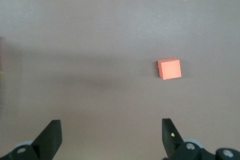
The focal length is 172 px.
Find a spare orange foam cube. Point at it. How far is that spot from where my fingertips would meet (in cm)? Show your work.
Where the fingertips would meet: at (112, 121), depth ≈ 16.4 cm
Spare orange foam cube: at (170, 69), depth ≈ 56.4 cm
Forward = object depth - fingertip depth = 56.4 - 16.4 = 40.0 cm
Right of the fingertips ≈ 16.5 cm
Down from the fingertips ≈ -2.6 cm
Straight-line distance = √(forward² + right² + down²) = √(40.0² + 16.5² + (-2.6)²) = 43.3 cm
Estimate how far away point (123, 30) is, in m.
0.61
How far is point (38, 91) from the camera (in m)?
0.65
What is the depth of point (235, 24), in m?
0.60
